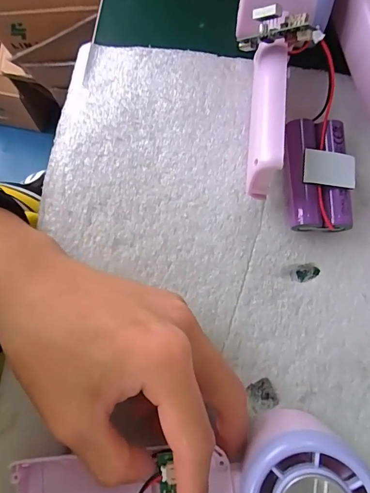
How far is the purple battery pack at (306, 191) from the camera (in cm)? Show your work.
Endpoints: (310, 119), (320, 230)
True size ≈ 6.7 cm
Size in pixels = √((320 − 310)² + (230 − 119)²) = 111 px
Focal length ≈ 380 px
Distance = focal length × true size ÷ size in pixels = 380 × 6.7 ÷ 111 = 22.9 cm
